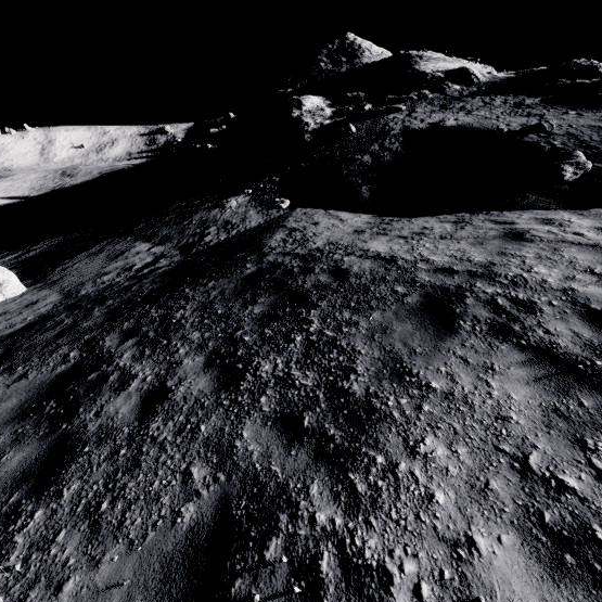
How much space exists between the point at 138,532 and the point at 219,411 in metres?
1.36

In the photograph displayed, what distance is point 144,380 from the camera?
5.03 metres

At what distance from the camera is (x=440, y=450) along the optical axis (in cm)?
322

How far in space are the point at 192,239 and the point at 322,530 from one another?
12690 mm

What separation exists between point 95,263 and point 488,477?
1424 centimetres

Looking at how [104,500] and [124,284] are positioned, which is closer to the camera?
[104,500]

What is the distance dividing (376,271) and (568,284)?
9.81 feet

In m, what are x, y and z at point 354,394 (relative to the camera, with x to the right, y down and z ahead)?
(0.60, 1.05, 3.98)

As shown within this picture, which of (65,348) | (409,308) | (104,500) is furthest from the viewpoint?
(65,348)

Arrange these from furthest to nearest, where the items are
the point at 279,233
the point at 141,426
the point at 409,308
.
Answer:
the point at 279,233
the point at 409,308
the point at 141,426

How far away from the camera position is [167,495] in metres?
3.31

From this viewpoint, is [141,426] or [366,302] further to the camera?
[366,302]

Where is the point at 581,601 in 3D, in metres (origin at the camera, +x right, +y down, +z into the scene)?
(1.76, 1.88, 2.27)

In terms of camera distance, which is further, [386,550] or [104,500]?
[104,500]

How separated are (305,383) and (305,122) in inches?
1073

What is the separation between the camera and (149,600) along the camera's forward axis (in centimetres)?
258

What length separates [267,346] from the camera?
520 centimetres

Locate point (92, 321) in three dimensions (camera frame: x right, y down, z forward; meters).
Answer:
(-4.49, 0.43, 7.46)

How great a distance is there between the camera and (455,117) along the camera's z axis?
20.5m

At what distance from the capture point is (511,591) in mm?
2348

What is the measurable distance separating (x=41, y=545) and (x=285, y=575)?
88.5 inches

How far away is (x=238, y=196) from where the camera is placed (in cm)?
1791

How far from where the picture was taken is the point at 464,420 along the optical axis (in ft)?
11.4
